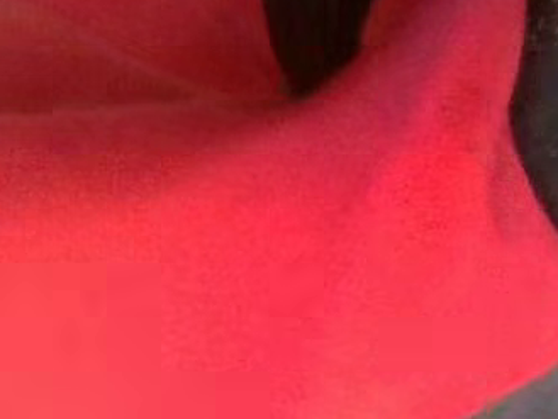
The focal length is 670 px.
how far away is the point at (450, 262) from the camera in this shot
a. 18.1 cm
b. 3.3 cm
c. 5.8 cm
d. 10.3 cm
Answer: c
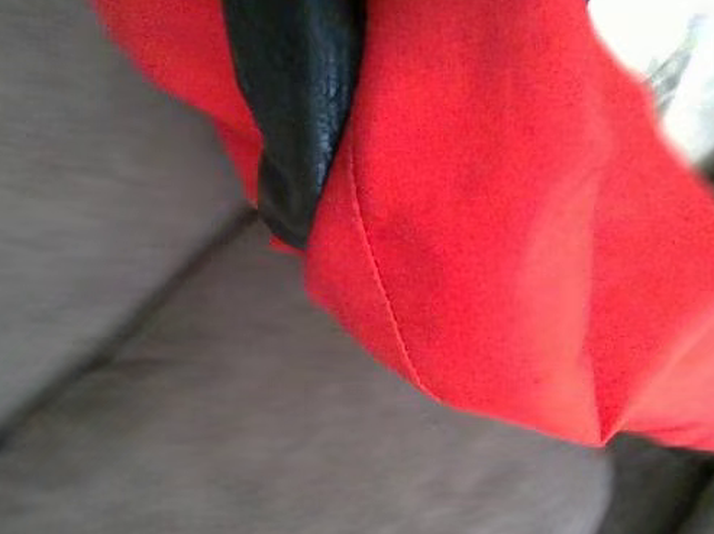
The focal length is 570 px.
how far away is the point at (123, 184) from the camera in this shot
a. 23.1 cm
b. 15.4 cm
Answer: a
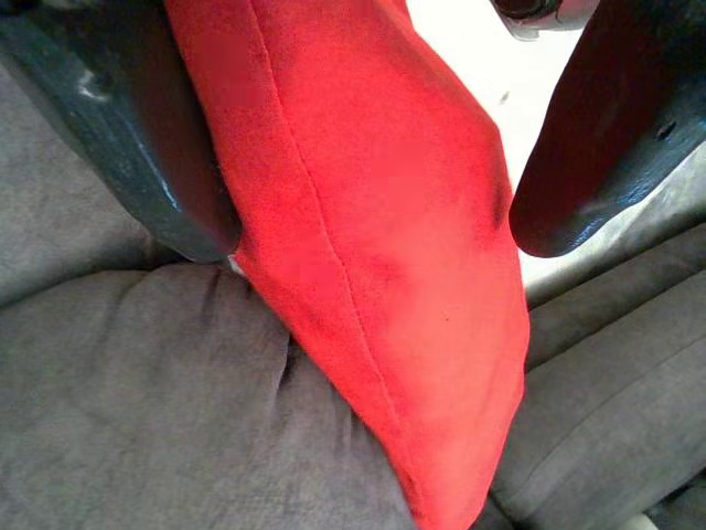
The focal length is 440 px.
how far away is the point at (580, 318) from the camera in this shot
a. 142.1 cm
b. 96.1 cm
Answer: b
